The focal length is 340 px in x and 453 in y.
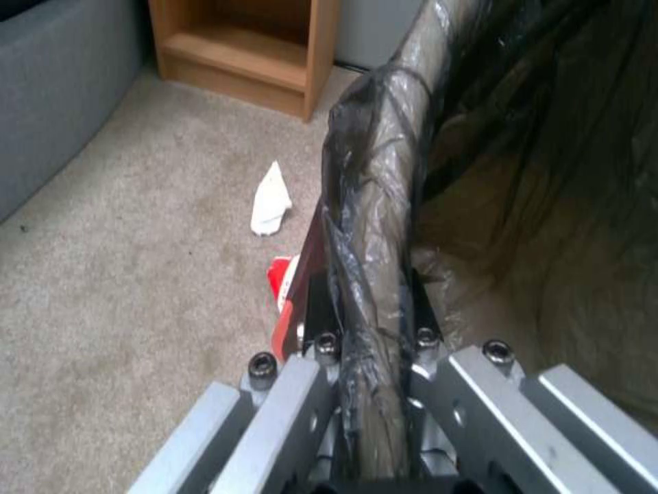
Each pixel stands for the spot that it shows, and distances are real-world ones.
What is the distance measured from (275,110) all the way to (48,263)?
1.626 feet

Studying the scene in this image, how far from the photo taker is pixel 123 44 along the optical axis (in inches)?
26.57

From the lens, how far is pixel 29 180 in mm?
516

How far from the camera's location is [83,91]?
0.59 meters

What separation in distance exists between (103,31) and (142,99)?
115 mm

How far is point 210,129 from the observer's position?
697 mm

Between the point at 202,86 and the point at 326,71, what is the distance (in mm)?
317

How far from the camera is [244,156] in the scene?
2.195 ft

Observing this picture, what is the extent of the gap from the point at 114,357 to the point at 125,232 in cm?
16.5

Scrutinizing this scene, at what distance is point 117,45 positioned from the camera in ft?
2.17

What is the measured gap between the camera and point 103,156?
59.5 cm

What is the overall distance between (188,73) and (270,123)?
8.46 inches

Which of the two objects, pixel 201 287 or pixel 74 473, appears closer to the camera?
pixel 74 473

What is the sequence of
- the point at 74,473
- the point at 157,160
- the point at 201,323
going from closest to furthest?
1. the point at 74,473
2. the point at 201,323
3. the point at 157,160

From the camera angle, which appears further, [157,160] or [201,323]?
[157,160]

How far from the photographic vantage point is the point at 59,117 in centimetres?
55.1

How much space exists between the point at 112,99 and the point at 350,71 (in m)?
0.63

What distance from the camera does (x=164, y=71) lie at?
2.493ft

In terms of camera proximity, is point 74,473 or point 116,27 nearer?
point 74,473

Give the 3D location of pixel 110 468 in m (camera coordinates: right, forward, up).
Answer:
(-0.228, 0.354, -0.170)

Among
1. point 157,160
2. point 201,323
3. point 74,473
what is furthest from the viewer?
point 157,160

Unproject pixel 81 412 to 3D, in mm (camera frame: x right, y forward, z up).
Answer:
(-273, 372, -133)

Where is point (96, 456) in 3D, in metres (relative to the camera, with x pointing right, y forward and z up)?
(-0.245, 0.356, -0.162)
